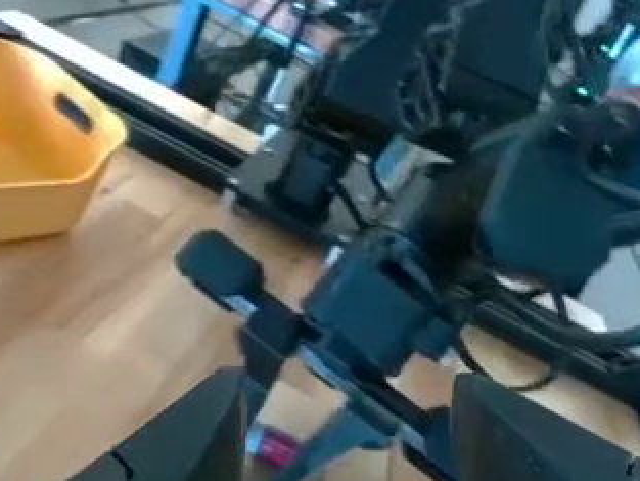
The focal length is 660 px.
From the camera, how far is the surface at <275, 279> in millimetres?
Around 529 mm

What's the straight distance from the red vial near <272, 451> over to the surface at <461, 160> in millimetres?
Around 178 mm

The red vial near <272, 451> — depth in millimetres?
Around 347 mm

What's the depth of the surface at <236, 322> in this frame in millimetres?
Around 457 mm

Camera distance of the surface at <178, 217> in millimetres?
Around 544 mm

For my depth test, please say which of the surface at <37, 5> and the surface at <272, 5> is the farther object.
The surface at <37, 5>

